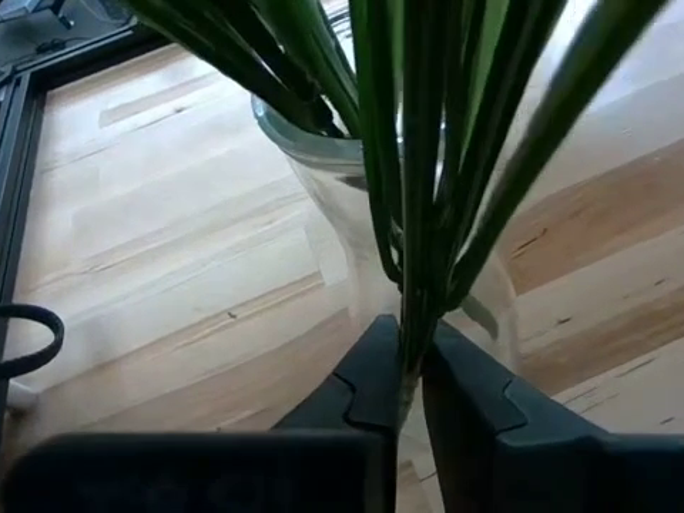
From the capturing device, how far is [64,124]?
384 millimetres

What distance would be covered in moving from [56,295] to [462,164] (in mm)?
272

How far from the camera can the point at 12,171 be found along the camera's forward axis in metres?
0.331

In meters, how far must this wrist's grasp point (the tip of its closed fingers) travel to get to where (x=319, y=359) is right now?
0.103

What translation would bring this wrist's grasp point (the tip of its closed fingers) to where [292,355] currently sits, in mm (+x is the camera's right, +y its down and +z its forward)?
(-39, 25, 101)

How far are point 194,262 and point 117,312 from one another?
0.047 meters

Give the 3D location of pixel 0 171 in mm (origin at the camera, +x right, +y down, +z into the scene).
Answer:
(-232, -58, 327)

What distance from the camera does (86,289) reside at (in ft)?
0.876

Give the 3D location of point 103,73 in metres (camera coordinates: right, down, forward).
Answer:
(-0.212, -0.163, 0.422)

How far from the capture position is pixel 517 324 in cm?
19.0

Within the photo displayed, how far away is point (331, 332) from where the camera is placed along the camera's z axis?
0.211m

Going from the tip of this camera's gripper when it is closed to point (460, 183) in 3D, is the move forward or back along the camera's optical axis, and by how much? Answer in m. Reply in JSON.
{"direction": "back", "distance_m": 0.037}

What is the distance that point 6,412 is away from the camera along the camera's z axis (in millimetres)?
209

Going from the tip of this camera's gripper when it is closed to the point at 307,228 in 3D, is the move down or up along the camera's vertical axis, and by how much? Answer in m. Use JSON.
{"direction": "up", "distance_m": 0.035}

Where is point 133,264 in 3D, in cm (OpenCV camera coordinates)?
(-11.9, 0.5, 27.0)

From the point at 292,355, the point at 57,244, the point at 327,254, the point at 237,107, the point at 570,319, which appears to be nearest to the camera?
the point at 570,319

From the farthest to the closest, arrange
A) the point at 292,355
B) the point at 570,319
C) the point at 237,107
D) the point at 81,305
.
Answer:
the point at 237,107
the point at 81,305
the point at 292,355
the point at 570,319

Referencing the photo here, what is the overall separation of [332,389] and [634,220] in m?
0.196

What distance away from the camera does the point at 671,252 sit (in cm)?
19.0

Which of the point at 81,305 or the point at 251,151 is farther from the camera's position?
the point at 251,151

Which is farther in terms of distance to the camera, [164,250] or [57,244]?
[57,244]

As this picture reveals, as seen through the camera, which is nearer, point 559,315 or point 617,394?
point 617,394

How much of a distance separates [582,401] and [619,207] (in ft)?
0.323

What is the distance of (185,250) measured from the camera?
0.267 m

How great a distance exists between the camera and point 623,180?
8.60 inches

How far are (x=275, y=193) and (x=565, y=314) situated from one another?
17.1 centimetres

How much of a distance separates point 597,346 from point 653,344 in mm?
20
